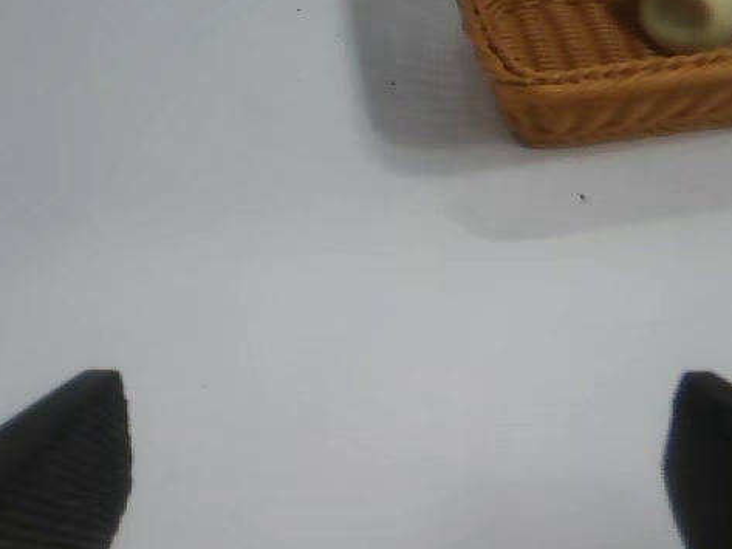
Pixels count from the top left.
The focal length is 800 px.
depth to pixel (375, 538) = 0.328 metres
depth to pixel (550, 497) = 0.332 metres
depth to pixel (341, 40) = 0.505 metres
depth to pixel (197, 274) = 0.408 metres
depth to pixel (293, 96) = 0.477 metres
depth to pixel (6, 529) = 0.092 metres
